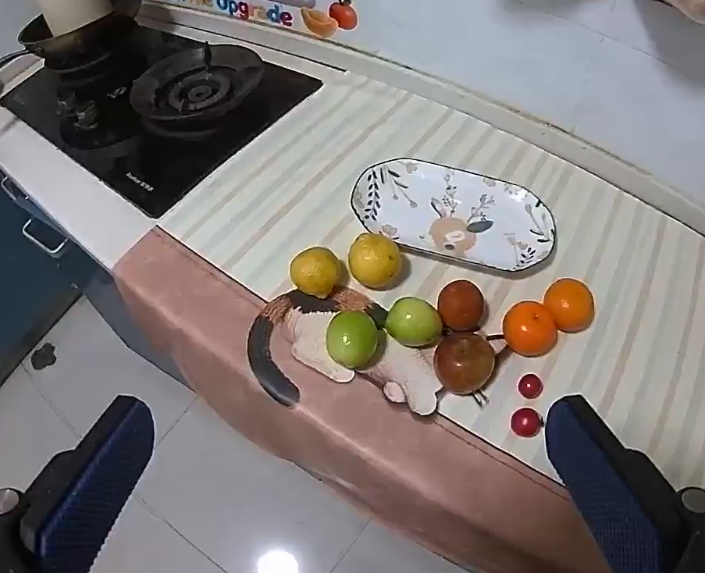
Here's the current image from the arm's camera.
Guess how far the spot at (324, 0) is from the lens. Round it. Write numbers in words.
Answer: seventy-six centimetres
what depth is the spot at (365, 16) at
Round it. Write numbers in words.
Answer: seventy-four centimetres
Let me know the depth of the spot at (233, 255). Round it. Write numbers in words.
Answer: sixty-one centimetres
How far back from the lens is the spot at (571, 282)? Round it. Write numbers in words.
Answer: fifty-three centimetres
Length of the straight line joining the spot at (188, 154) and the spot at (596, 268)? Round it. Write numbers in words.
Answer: sixty-four centimetres
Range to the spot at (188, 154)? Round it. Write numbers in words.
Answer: seventy-two centimetres
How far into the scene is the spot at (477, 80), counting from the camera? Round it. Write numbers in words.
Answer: seventy-two centimetres
